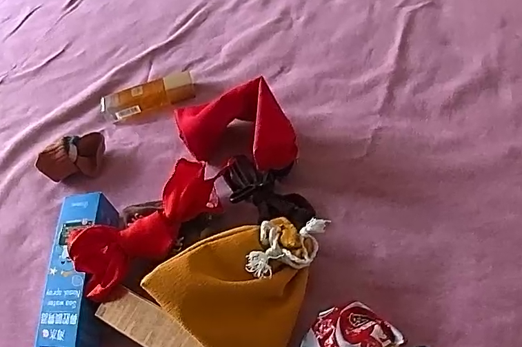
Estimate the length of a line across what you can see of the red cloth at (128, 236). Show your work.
Actual size ≈ 13.9 cm
Opposite edges: (83, 272), (204, 178)
Size in pixels = √((204 - 83)² + (272 - 178)²) = 153 px
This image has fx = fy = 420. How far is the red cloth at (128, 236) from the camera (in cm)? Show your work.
Distance = focal length × actual size / size in pixels = 420 × 13.9 / 153 = 38.2 cm
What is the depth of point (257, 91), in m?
0.388
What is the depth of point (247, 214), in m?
0.424
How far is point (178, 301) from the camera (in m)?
0.310
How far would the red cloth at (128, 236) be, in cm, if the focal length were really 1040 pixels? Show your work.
Distance = focal length × actual size / size in pixels = 1040 × 13.9 / 153 = 94.5 cm
